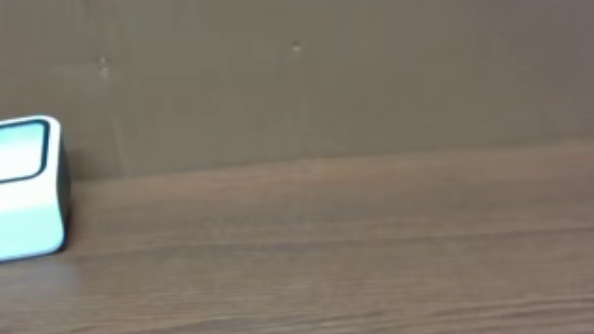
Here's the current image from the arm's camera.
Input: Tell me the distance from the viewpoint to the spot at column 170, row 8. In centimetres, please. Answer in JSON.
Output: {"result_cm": 58.2}
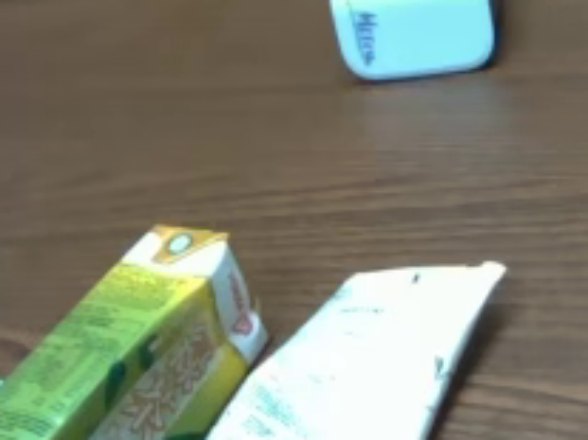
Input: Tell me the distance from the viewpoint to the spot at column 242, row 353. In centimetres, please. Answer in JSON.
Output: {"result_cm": 36.7}
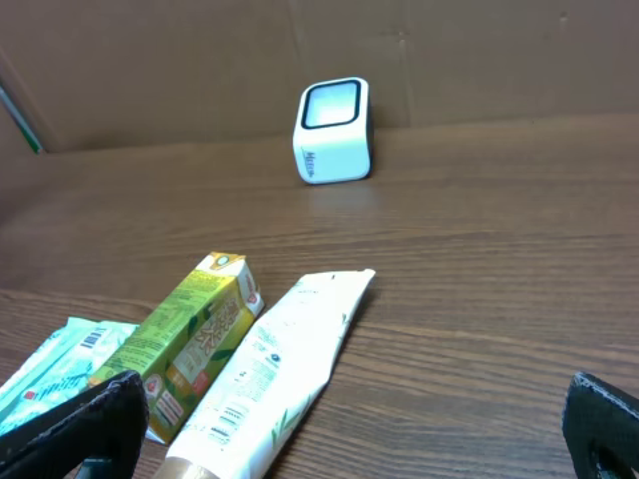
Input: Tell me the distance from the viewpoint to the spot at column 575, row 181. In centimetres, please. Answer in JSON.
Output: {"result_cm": 41.6}
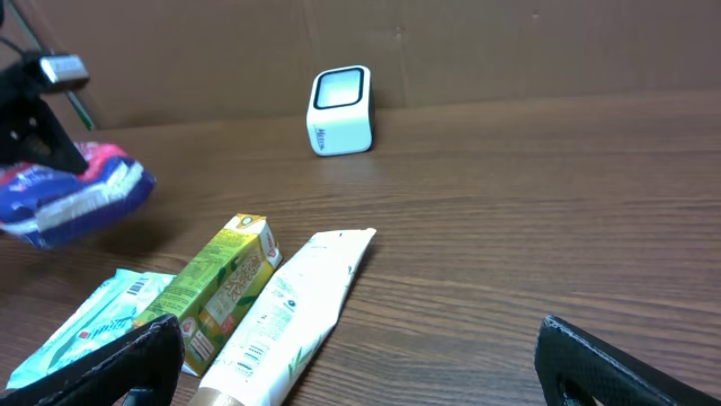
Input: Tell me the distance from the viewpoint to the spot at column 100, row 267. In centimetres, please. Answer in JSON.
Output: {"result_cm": 42.8}
